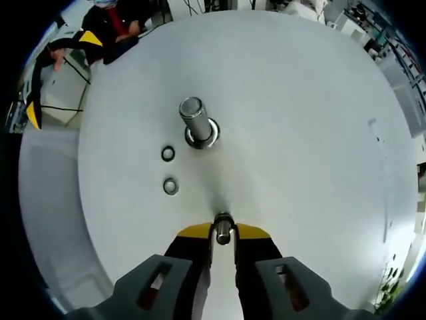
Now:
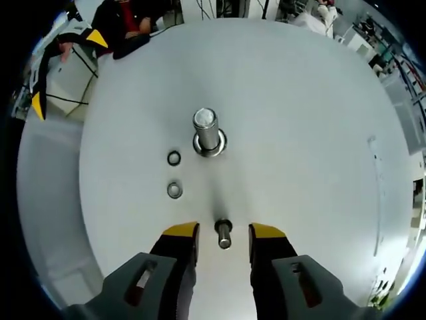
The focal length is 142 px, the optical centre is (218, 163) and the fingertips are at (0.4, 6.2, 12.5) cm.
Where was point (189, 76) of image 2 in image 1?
[176, 71]
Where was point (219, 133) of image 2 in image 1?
[210, 122]
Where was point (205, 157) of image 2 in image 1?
[199, 149]
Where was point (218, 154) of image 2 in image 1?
[212, 144]
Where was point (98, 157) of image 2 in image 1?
[94, 162]
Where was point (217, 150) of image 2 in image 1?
[211, 140]
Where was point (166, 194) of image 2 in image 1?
[163, 191]
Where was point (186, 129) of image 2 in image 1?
[177, 122]
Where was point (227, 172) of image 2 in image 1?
[224, 163]
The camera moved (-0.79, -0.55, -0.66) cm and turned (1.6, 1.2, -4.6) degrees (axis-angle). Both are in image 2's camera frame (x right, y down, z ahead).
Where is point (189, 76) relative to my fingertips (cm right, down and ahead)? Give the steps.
Same point in image 1: (176, 71)
Lens distortion: too large to triangulate
Depth by eye ≈ 18.8 cm
Right of the camera ≈ -4.5 cm
Down from the camera ≈ -13.7 cm
Offset = (right, down, depth) − fingertips = (-4.5, -13.7, 18.8) − (0.4, 6.2, 12.5) = (-4.9, -19.9, 6.3) cm
Would the fingertips close on that exact spot? no
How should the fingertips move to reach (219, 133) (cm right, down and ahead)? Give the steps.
Same point in image 1: (210, 122)
Lens distortion: small
Without the rotation = (210, 122) rotated by (-1.6, -1.2, 4.6) degrees = (210, 126)
Shift in x = 210 − 219 = -9 px, too small to triangulate
Depth by eye ≈ 15.0 cm
Right of the camera = (x − centre x) × depth / focal length = (219 − 218) × 15.0 / 142 = 0.1 cm
Down from the camera = (y − centre y) × depth / focal length = (133 − 163) × 15.0 / 142 = -3.2 cm
Offset = (right, down, depth) − fingertips = (0.1, -3.2, 15.0) − (0.4, 6.2, 12.5) = (-0.3, -9.4, 2.5) cm
Would the fingertips close on that exact spot? no
